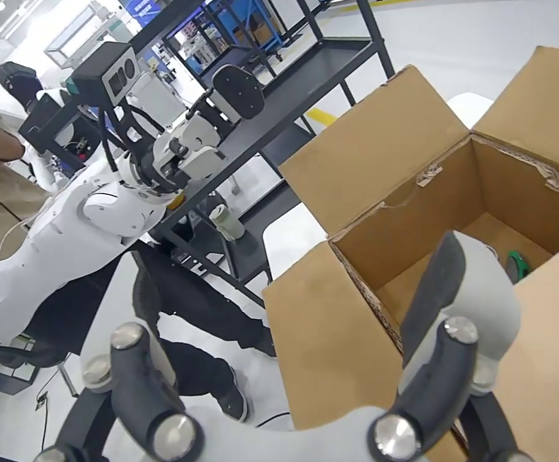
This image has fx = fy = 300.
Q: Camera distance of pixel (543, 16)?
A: 59 in
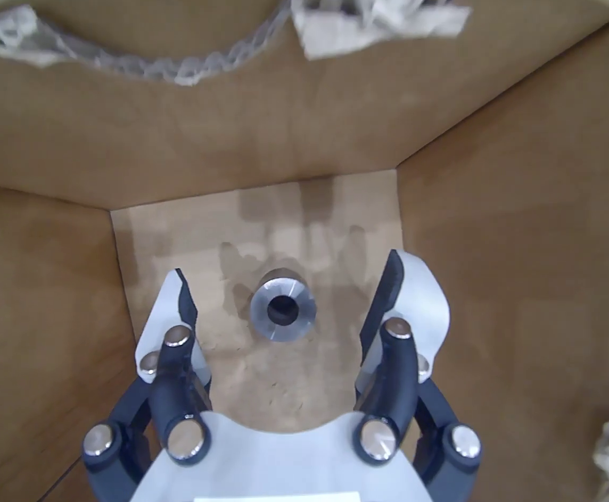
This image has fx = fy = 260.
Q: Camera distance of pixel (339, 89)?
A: 4 in
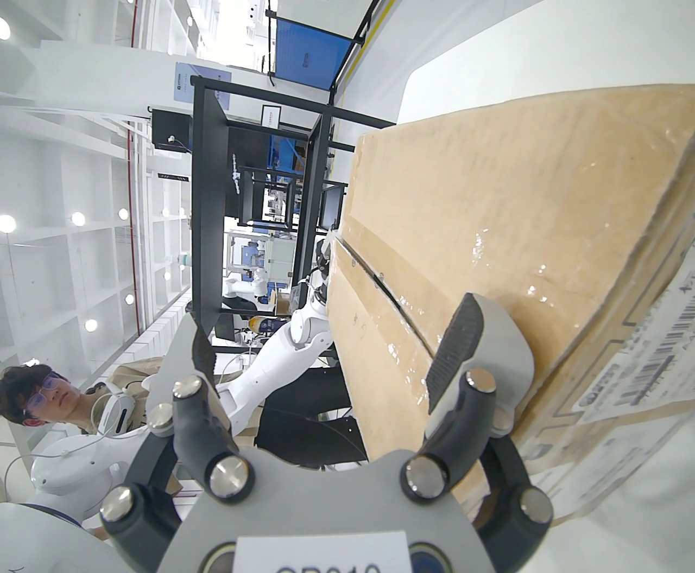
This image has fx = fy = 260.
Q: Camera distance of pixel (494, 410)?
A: 3 in
